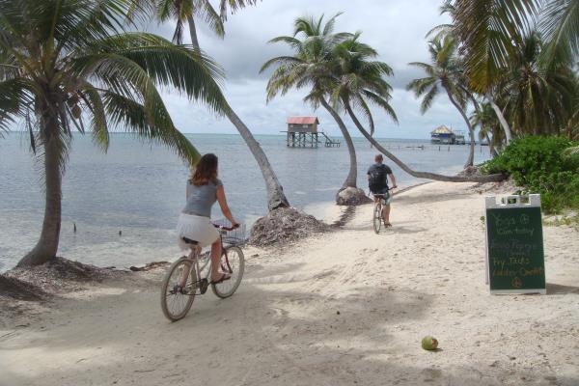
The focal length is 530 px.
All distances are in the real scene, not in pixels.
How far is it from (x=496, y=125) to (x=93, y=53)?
120 feet

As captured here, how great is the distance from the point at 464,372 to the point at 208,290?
3978mm

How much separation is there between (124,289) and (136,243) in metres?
7.89

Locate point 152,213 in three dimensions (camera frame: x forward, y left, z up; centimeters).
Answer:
(2208, 574, -87)

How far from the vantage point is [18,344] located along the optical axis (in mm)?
5398

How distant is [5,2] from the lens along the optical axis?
7.24m

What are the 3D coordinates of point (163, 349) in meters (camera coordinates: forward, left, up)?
(4.82, 1.16, -1.44)

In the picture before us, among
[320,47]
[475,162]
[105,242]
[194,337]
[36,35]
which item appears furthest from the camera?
[475,162]

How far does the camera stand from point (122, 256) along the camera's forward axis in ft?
45.7

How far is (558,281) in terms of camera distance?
6148mm

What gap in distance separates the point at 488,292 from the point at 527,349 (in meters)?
1.80

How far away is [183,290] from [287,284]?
224 cm

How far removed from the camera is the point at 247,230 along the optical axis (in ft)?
58.0

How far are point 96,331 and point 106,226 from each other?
1390 cm

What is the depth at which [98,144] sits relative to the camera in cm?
902

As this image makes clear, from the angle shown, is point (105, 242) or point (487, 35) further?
point (105, 242)

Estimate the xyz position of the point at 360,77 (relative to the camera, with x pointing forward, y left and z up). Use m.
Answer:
(21.73, -2.93, 4.77)

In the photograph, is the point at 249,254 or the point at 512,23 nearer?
the point at 512,23

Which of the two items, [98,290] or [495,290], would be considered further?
[98,290]

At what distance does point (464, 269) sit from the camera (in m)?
7.14

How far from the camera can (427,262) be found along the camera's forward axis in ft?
25.4

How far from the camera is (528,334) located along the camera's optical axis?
14.4 ft

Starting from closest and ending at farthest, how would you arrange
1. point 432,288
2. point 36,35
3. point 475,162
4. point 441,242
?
point 432,288 → point 36,35 → point 441,242 → point 475,162
